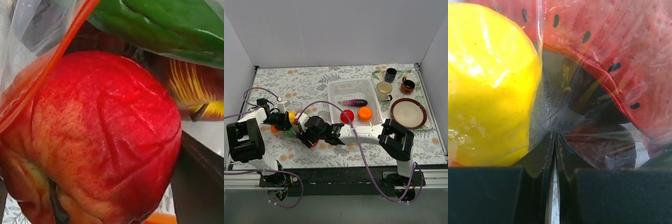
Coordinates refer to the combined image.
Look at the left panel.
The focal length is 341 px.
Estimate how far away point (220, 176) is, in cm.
9.1
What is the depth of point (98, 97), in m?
0.11
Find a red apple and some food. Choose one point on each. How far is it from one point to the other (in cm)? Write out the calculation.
Red apple: at (93, 132), depth: about 10.8 cm
Food: at (210, 98), depth: about 15.2 cm
Difference across the image: about 5.3 cm
Depth difference = 15.2 - 10.8 = 4.4 cm
Distance = sqrt(difference across the image^2 + depth difference^2) = sqrt(5.3^2 + 4.4^2) = 6.9 cm
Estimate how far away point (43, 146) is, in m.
0.11
